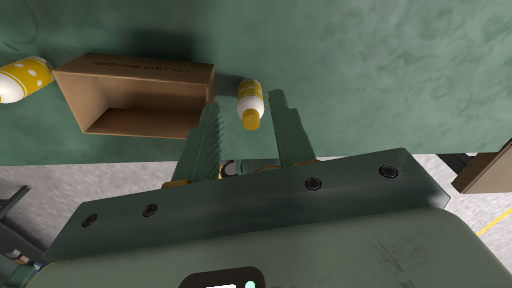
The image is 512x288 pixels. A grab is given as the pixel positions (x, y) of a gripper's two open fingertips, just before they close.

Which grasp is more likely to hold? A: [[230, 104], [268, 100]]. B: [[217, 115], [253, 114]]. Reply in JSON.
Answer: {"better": "A", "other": "finger_hits_object"}

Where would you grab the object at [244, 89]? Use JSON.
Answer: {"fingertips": [[227, 107], [273, 111]]}

